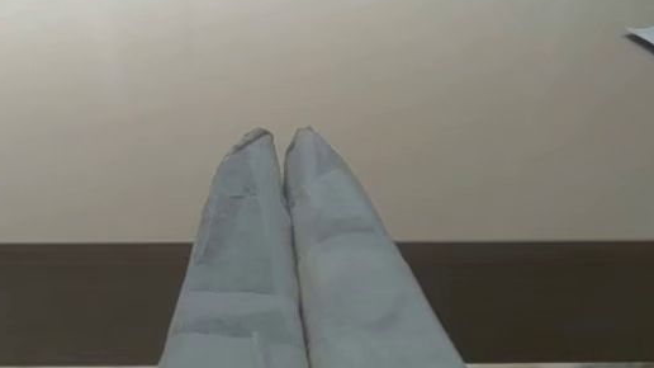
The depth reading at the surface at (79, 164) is 423 mm.
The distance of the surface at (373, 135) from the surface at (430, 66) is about 84 mm.
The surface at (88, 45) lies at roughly 515 mm from the camera.
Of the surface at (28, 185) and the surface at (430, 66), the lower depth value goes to the surface at (28, 185).
